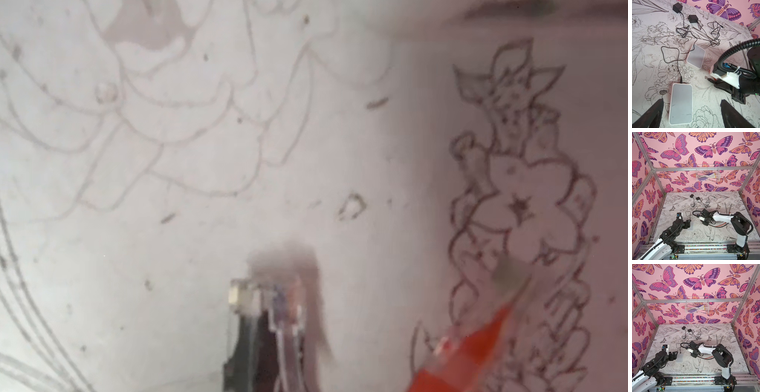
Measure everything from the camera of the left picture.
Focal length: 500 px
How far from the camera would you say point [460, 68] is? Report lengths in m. Approximately 0.095 m.
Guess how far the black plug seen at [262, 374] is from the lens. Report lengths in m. I'd estimate 0.080 m.
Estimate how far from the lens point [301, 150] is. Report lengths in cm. Close to 8.9 cm.
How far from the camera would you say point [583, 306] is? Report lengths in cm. Somewhere near 10.0 cm.
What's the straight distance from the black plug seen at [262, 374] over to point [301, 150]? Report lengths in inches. Roughly 1.4 in in a straight line.
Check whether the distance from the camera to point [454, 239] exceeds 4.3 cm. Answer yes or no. yes
